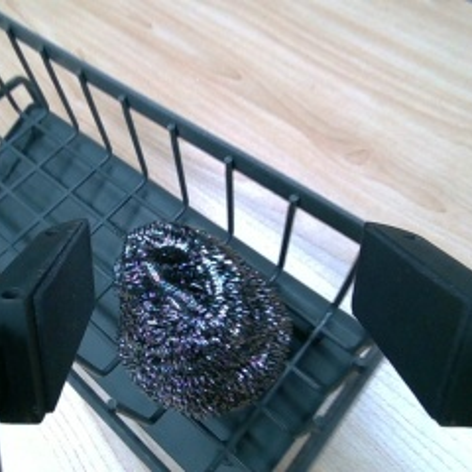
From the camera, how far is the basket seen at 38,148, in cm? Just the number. 24.7
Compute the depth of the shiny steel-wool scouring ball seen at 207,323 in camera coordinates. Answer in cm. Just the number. 12.2
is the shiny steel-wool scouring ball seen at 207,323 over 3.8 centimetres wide Yes
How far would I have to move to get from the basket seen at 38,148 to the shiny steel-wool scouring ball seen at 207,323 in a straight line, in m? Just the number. 0.173
